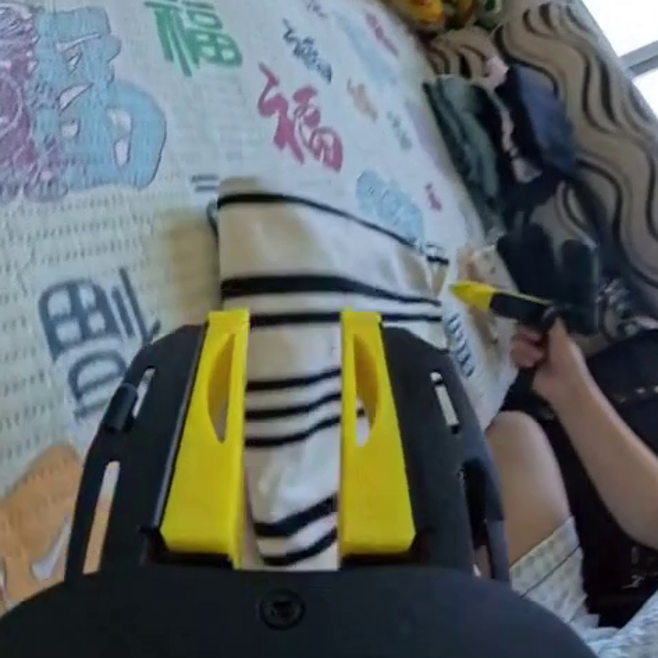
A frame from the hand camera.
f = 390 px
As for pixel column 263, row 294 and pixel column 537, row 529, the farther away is pixel column 537, row 529.
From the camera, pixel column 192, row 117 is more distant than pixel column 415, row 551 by 17.8 centimetres.
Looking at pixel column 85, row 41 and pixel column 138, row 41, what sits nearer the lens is pixel column 85, row 41.
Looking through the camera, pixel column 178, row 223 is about 22.0 centimetres away.
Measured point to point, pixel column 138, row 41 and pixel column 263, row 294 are 21.5 centimetres apart.
